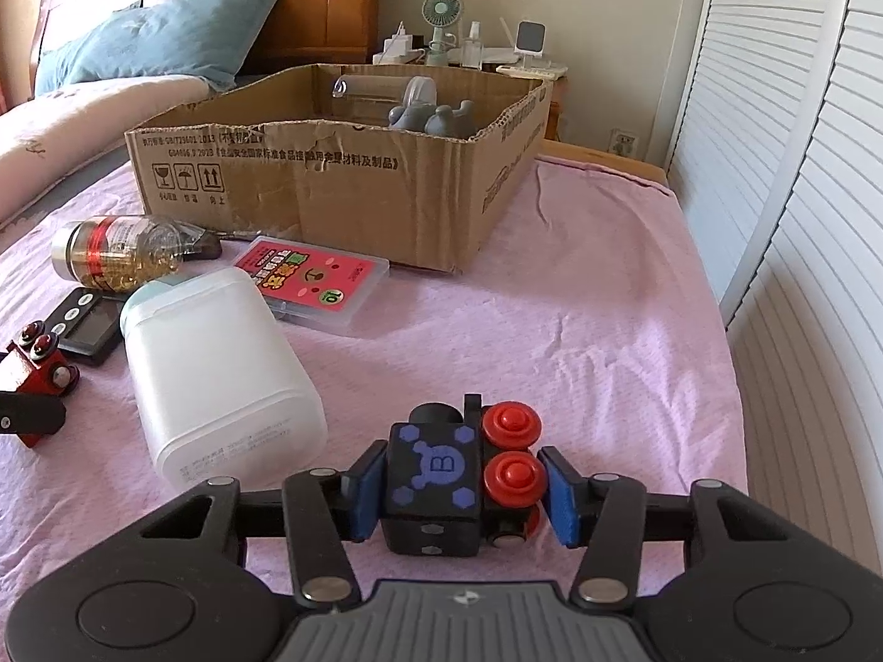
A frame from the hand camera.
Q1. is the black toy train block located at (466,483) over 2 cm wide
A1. Yes.

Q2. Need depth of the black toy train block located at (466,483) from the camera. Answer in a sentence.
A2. The black toy train block located at (466,483) has a depth from the camera of 11.8 cm.

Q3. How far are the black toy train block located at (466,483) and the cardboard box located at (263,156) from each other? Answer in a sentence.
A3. The cardboard box located at (263,156) lies at a distance from the black toy train block located at (466,483) of about 20.7 cm.

